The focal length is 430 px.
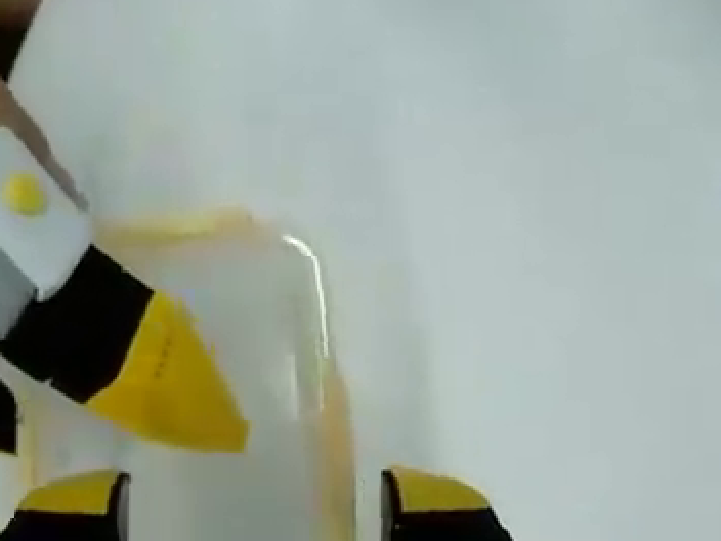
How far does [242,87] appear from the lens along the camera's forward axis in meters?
0.261

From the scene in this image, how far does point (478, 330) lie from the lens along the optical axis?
0.209 m

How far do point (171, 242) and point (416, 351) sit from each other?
0.141 m

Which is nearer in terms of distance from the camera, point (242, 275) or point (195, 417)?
point (195, 417)

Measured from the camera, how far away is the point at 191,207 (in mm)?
226

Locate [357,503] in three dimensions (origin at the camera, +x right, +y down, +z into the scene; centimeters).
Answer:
(0.4, 10.4, 17.7)

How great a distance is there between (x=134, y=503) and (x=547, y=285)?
0.237 metres

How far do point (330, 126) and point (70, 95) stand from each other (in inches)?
8.22

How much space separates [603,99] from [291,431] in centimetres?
30.9

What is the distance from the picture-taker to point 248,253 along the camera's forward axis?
0.716ft

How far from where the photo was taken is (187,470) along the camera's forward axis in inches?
6.97

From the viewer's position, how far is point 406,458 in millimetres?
186

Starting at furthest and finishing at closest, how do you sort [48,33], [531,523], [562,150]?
[48,33], [562,150], [531,523]

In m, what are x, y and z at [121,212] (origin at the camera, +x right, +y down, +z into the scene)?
(-0.138, -0.035, 0.224)

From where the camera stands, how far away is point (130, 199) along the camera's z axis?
0.745 ft

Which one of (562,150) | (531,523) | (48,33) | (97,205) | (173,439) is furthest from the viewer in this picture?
(48,33)

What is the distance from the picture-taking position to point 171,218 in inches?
8.79

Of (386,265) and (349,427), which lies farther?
(386,265)

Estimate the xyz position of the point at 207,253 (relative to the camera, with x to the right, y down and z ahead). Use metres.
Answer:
(-0.080, -0.009, 0.217)

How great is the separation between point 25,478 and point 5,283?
0.198m

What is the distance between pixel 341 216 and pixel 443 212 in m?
0.056

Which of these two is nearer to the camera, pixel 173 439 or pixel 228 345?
pixel 173 439

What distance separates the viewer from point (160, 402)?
71 mm
